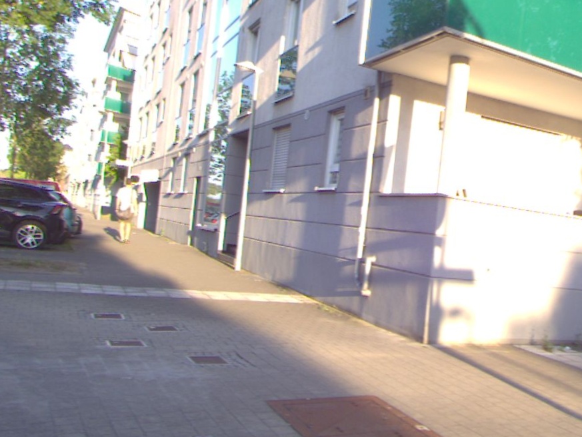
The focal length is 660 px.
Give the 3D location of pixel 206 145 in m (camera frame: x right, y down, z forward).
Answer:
(-2.56, -2.18, 21.67)

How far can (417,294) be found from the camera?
8105 mm

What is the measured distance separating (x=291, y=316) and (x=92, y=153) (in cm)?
7698

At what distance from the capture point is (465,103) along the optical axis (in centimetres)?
804

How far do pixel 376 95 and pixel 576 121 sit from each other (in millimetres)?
3584

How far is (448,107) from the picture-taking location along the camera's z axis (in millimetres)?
9683

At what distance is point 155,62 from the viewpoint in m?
37.5

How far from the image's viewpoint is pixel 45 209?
16.4m

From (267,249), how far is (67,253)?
5676mm

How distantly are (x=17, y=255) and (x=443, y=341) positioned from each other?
33.0 ft

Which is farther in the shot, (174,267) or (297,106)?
(174,267)

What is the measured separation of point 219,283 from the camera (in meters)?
12.9

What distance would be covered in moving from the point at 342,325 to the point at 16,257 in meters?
7.97

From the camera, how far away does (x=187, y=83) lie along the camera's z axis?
85.5 feet

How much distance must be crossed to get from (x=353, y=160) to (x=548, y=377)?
4.92 meters

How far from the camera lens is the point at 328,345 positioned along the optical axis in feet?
24.5

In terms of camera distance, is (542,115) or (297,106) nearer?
(542,115)

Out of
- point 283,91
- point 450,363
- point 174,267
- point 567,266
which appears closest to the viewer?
point 450,363

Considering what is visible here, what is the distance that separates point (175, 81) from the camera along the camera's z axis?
95.6 ft

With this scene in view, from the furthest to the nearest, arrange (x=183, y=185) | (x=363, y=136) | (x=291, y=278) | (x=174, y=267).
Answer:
(x=183, y=185) → (x=174, y=267) → (x=291, y=278) → (x=363, y=136)

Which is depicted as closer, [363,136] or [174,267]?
[363,136]

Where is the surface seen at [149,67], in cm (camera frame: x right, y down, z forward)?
(-741, -782, 3825)

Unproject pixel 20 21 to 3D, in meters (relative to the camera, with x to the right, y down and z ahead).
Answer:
(-4.31, -3.08, 11.97)
